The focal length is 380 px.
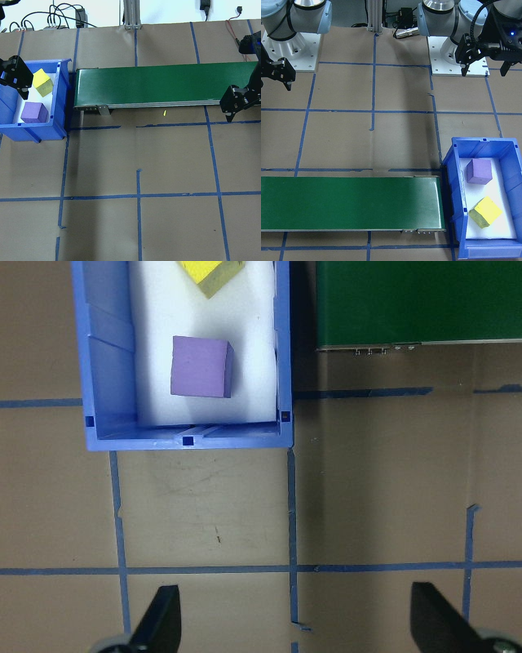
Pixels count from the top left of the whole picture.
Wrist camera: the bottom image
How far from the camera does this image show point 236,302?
1.478ft

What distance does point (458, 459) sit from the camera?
1.622 ft

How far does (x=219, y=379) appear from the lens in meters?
0.412

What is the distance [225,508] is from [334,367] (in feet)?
0.780

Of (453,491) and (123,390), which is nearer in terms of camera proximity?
(123,390)

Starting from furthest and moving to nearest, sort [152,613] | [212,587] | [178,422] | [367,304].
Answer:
[212,587] → [178,422] → [367,304] → [152,613]

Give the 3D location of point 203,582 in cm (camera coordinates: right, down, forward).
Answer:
(-8.7, 17.9, 54.2)

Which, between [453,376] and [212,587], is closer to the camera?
[453,376]

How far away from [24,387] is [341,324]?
0.424m

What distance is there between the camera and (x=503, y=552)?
0.511 m

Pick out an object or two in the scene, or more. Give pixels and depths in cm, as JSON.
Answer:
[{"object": "purple block", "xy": [202, 366], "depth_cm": 40.9}, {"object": "bin", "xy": [105, 342], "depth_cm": 39.4}]

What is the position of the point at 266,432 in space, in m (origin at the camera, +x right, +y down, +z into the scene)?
(0.002, -0.027, 0.408)

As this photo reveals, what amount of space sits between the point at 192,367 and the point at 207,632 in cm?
38.2

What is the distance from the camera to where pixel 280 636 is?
54.8cm

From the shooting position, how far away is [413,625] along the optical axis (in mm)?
139

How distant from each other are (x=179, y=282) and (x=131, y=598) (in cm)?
43.6

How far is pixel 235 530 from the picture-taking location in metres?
0.526

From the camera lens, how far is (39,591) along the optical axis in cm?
55.9
